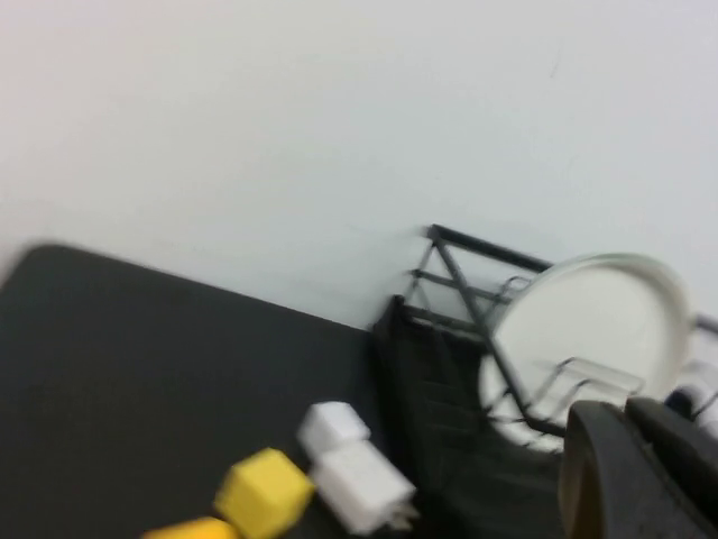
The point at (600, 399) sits 69 centimeters from the camera.
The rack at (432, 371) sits 68 centimeters from the camera.
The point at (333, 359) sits 65 centimeters from the camera.
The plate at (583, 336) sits 66 centimeters from the camera.
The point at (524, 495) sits 56 centimeters from the camera.
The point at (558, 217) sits 71 centimeters from the camera.
